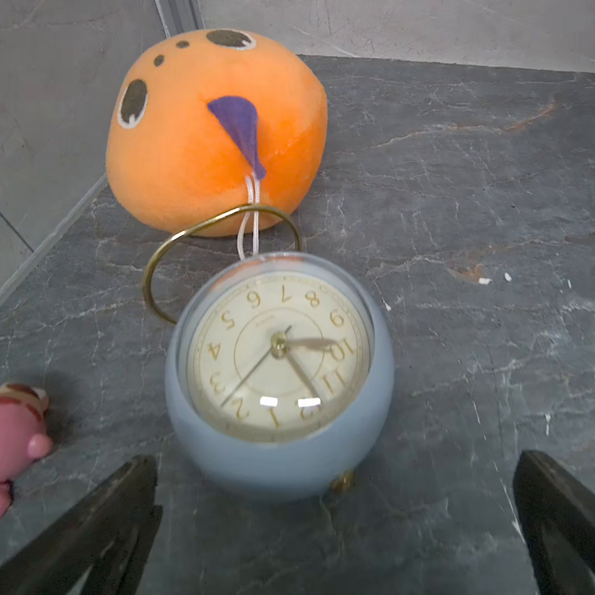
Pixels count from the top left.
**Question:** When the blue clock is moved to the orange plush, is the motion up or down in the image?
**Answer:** up

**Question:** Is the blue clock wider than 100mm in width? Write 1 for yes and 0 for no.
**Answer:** 0

